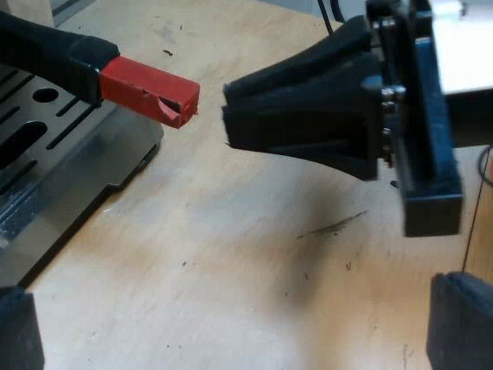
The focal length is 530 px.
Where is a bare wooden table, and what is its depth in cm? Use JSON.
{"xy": [221, 267], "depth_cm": 37.1}
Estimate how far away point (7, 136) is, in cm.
37.0
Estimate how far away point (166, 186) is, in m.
0.424
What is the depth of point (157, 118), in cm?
25.7
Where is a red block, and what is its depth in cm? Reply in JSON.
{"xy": [147, 90], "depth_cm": 25.3}
